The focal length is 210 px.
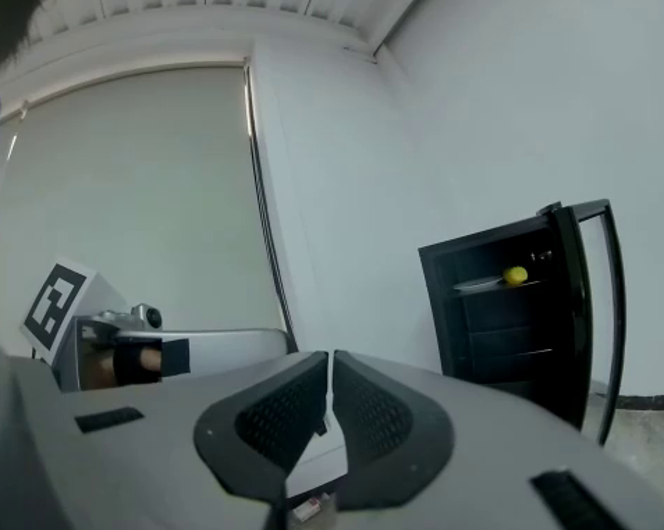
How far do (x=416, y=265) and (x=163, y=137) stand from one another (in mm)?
1594

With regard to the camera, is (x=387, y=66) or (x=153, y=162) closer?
(x=153, y=162)

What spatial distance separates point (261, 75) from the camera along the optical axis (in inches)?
34.87

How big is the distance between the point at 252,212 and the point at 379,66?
5.427 feet

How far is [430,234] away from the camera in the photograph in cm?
116.1

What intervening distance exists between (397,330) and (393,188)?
0.766 metres

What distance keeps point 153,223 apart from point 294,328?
840mm

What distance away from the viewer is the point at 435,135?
113.4 centimetres

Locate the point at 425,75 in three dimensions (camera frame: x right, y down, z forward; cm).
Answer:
(64.7, -129.5, 105.1)

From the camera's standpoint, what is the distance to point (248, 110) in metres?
1.070

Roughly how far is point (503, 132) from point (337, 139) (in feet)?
2.951

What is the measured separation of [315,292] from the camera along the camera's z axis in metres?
0.848

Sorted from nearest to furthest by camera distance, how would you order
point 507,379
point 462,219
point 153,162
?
point 507,379 < point 153,162 < point 462,219

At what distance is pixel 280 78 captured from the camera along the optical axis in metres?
0.944

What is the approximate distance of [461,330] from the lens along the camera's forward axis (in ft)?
2.222

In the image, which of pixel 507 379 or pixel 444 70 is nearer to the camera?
pixel 507 379

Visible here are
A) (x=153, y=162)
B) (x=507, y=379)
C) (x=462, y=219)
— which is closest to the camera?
(x=507, y=379)

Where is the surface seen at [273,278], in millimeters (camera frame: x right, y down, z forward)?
(-286, 70, 1012)

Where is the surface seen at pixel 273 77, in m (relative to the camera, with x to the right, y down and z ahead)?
(-0.345, -1.078, 0.927)

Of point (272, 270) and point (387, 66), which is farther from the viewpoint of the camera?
point (387, 66)

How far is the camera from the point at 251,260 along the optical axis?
0.991 meters

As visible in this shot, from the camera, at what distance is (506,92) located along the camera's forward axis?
68.8 centimetres

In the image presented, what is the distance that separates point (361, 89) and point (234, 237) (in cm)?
130.0
